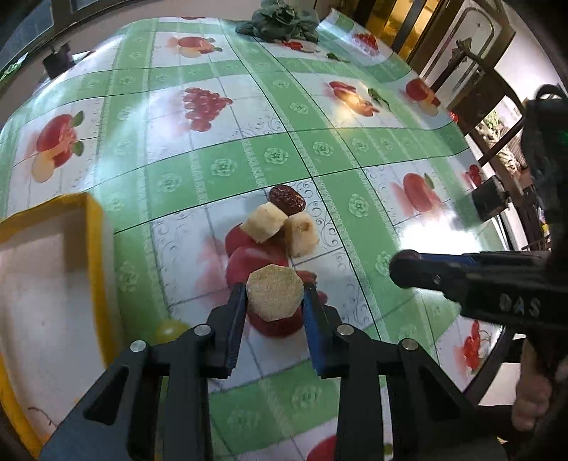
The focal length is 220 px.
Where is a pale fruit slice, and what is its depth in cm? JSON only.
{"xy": [265, 221], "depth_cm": 14.1}
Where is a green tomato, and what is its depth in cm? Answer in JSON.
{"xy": [170, 328], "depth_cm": 11.2}
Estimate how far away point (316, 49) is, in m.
0.334
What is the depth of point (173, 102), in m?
0.204
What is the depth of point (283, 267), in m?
0.117
